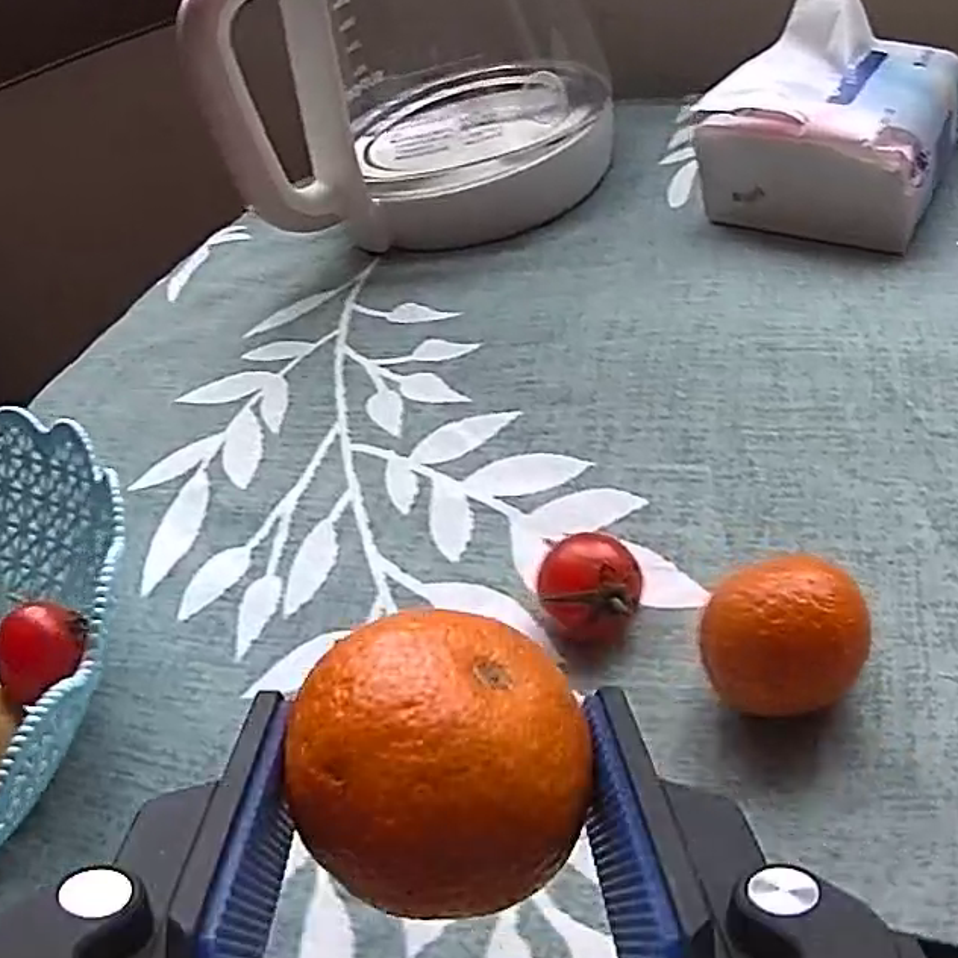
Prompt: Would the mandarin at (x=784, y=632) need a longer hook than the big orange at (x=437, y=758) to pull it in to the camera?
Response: yes

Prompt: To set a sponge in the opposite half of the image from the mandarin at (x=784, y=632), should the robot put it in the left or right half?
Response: left

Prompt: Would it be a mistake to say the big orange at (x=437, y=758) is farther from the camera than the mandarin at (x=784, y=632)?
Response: yes

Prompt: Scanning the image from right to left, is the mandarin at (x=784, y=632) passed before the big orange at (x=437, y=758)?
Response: yes

